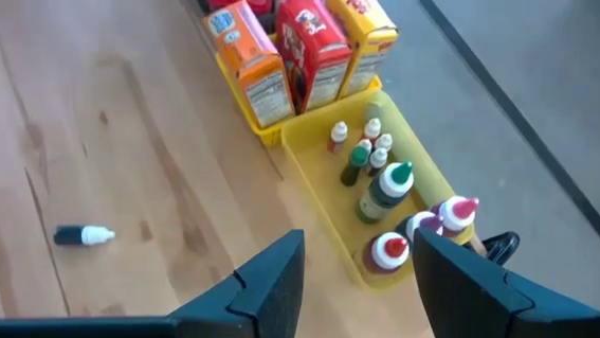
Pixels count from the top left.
Prompt: Along the approach direction, how far is the yellow tray at column 317, row 164 past the fingertips?
Response: approx. 11.3 in

Prompt: you're the gripper. is the small bottle at column 339, row 131 less than 8.1 in from your fingertips? Write 1 for yes and 0 for no.
Response: 0

Prompt: Along the approach direction, how far must the gripper still advance to reach the green pointed cap at column 402, row 171?
Response: approx. 7.1 in

Prompt: left or right of the jaws: the yellow tray at column 317, row 164
Response: left

Prompt: Do you need to move left to be aligned with the green pointed cap at column 402, row 171? Write 1 for yes and 0 for no.
Response: 0

